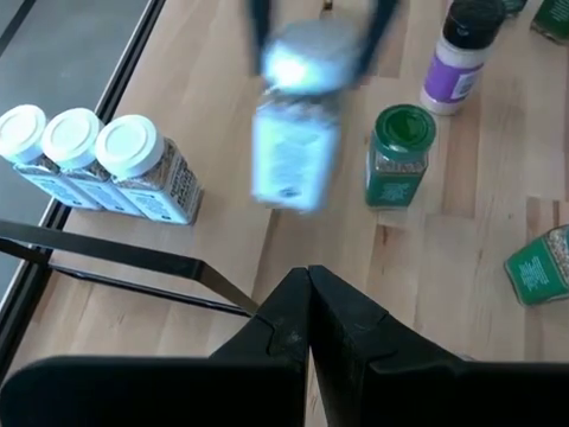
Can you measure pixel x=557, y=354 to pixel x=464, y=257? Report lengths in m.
0.101 m
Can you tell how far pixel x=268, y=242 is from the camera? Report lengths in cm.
37.9 cm
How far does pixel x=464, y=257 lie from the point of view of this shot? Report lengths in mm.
354 mm
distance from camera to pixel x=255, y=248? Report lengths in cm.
33.0 cm
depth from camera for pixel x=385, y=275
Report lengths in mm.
355 mm
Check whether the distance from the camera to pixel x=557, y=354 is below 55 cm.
yes
